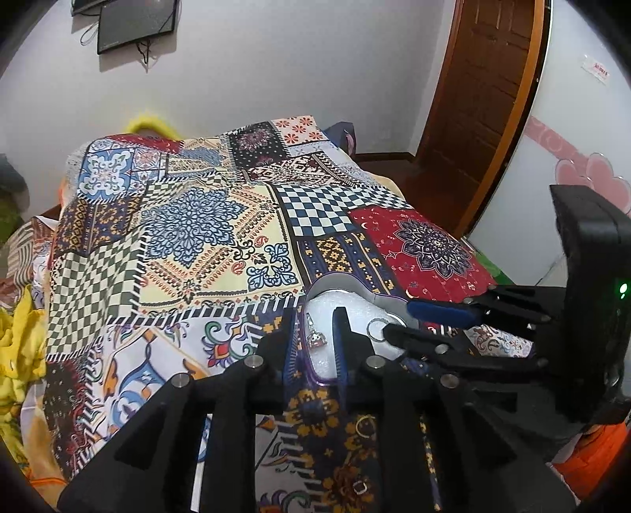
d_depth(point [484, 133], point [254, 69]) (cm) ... 29.2
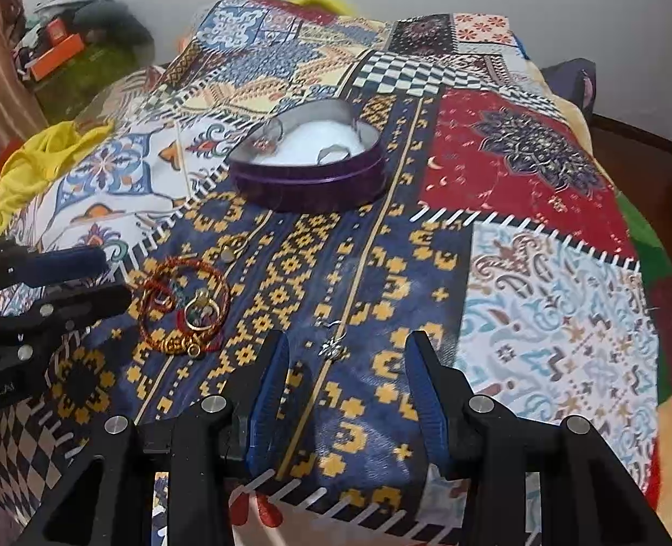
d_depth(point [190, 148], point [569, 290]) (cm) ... 12.0
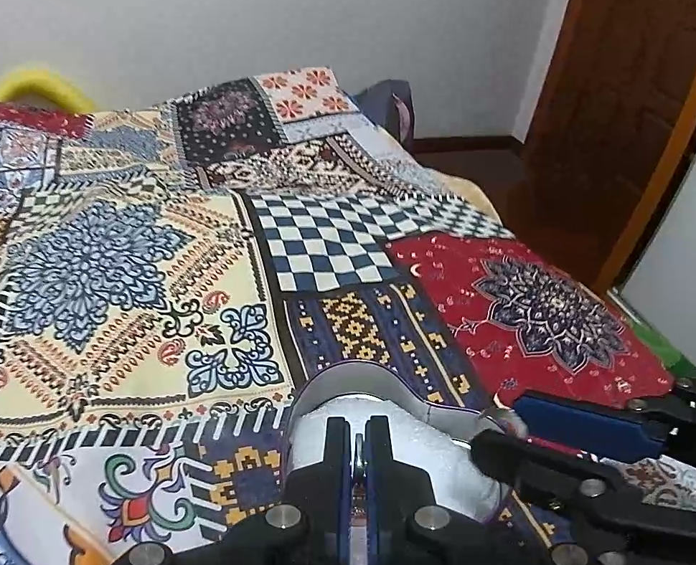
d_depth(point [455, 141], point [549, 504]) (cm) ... 182.6
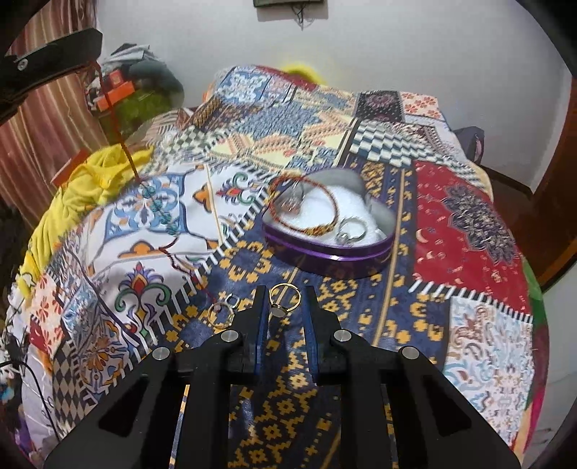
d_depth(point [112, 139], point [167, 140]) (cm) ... 65.3
